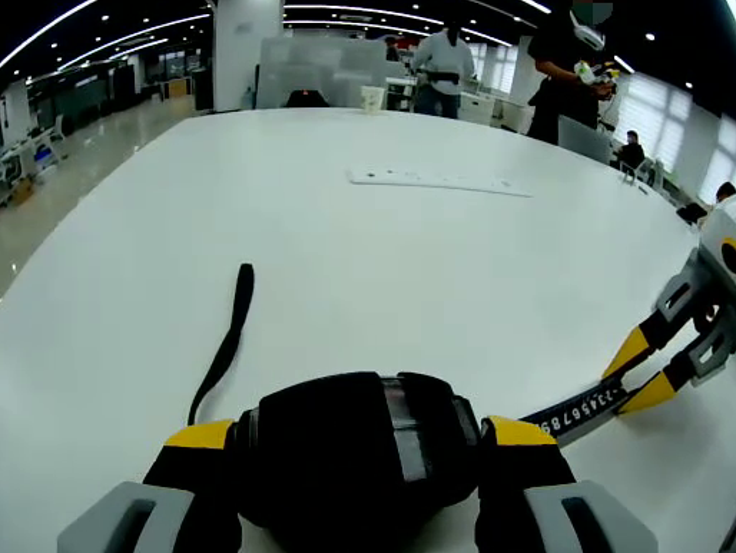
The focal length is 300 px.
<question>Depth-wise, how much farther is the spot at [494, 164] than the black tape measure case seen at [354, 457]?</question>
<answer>around 511 mm</answer>
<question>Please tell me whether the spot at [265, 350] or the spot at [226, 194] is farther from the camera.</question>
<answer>the spot at [226, 194]</answer>
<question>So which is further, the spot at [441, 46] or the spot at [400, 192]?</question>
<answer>the spot at [441, 46]</answer>
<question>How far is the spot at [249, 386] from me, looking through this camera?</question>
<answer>around 168 mm</answer>
